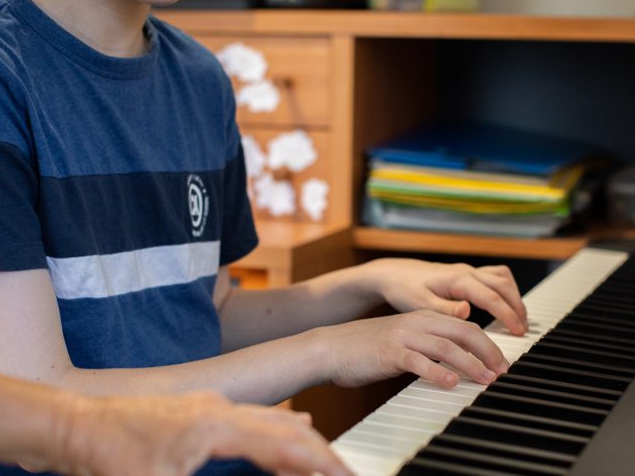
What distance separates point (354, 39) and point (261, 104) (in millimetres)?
185

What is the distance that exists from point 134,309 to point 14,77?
251mm

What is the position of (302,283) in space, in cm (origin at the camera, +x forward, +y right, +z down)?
(140, -2, 5)

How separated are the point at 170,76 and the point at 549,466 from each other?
0.73m

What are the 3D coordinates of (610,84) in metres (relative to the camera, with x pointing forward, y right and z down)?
(2.14, 0.53, -0.28)

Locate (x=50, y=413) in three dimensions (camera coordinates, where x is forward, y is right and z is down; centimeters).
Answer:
(65, -15, 10)

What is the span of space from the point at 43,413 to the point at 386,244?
4.08ft

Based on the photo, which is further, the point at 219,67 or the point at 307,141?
the point at 307,141

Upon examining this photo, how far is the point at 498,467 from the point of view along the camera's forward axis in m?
0.70

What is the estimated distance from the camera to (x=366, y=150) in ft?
6.32

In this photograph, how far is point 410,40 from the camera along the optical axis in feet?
6.88

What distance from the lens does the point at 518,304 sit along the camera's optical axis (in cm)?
113

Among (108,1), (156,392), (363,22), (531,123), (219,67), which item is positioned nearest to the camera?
(156,392)

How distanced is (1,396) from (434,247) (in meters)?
1.24

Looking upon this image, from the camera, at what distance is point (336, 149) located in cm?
188

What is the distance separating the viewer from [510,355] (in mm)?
1001

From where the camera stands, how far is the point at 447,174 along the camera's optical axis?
1840mm

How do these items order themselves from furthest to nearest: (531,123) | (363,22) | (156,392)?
(531,123) → (363,22) → (156,392)

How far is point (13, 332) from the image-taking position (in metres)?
0.97

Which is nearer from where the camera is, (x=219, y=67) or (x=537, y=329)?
(x=537, y=329)

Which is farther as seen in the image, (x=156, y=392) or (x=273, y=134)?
(x=273, y=134)

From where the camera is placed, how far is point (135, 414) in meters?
0.65

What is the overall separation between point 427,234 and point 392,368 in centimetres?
91
